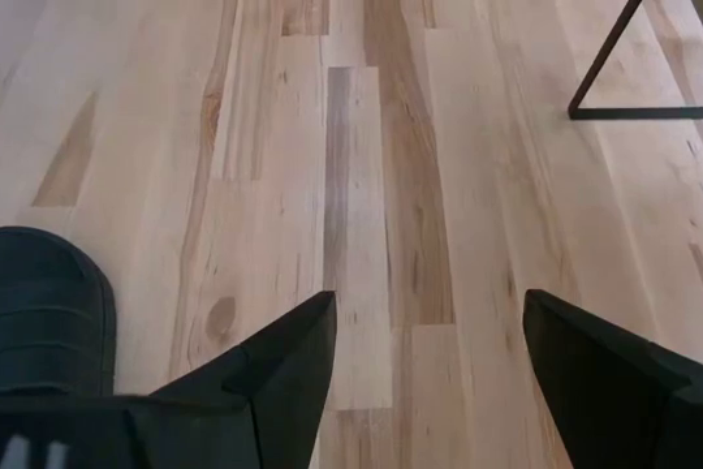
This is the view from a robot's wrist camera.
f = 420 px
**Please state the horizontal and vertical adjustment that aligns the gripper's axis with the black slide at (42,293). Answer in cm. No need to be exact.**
left: 21, down: 6

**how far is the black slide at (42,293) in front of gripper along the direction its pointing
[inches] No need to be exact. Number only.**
4

